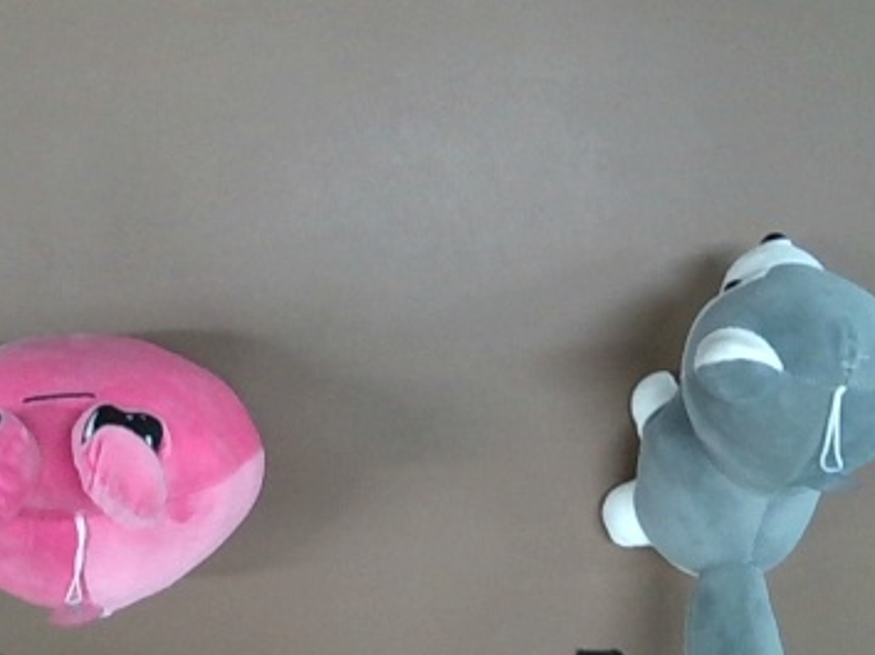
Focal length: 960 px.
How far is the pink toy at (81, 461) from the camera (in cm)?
48.5
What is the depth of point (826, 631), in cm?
63.2
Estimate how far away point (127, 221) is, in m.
0.59
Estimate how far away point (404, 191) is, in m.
0.59
